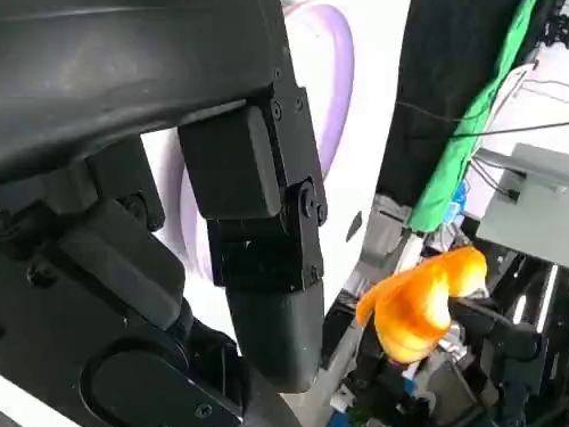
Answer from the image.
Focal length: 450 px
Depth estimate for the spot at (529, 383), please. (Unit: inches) 9.1 in
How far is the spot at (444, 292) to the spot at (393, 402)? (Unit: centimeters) 8.4 cm
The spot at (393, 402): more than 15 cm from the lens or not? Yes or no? yes
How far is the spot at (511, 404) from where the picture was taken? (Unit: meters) 0.231 m
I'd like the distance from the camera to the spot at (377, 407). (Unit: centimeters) 28.7 cm
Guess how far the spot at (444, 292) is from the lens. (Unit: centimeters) 25.8 cm
